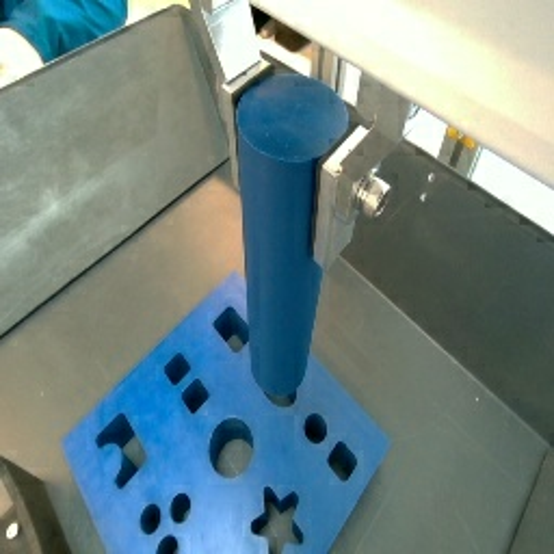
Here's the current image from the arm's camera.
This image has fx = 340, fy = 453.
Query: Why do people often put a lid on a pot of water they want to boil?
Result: The lid keeps heat in, so the water boils sooner.
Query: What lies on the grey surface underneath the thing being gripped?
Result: A blue board with cut-out holes
Query: Distance of pixel (420, 446) from the lens?
Result: 37.1 centimetres
Query: Pixel (213, 223) or pixel (505, 55): which one is nearer the camera?
Result: pixel (505, 55)
Query: Tell me the distance from the camera to the spot located at (282, 252).
Result: 13.5 centimetres
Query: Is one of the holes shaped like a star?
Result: Yes, one is star-shaped.
Query: does the camera sit more than 5 centimetres from pixel (267, 215)
Result: yes
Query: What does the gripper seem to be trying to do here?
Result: It seems to be fitting a blue peg into a hole in the board.
